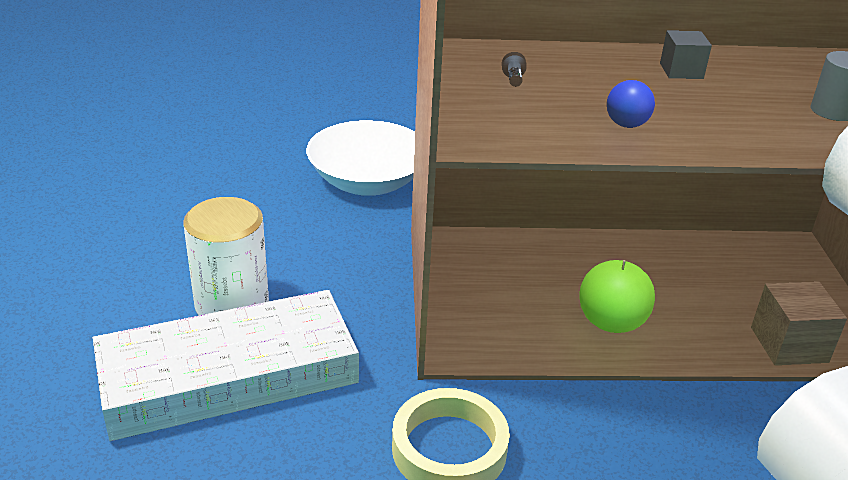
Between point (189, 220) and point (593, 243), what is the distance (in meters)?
0.451

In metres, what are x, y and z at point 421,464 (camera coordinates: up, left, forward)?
(-0.182, 0.002, 0.736)

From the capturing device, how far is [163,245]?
1005 mm

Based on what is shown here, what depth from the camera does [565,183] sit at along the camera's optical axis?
1019mm

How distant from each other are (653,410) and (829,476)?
26.1 cm

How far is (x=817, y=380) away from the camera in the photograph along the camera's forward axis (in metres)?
0.606

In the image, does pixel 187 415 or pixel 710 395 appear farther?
pixel 710 395

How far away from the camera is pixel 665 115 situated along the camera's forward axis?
79.6 cm

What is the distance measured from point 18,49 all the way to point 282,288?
29.25 inches

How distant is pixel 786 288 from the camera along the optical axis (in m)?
0.886

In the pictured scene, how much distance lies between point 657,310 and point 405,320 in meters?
0.261

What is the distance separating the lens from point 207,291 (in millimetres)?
872

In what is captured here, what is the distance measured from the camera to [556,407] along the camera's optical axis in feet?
2.716

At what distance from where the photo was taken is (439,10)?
64.2cm

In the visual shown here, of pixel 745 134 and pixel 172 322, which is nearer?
pixel 745 134

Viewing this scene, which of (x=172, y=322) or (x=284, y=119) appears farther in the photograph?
(x=284, y=119)

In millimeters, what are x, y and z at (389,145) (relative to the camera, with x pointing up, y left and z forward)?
(121, 44, 1166)
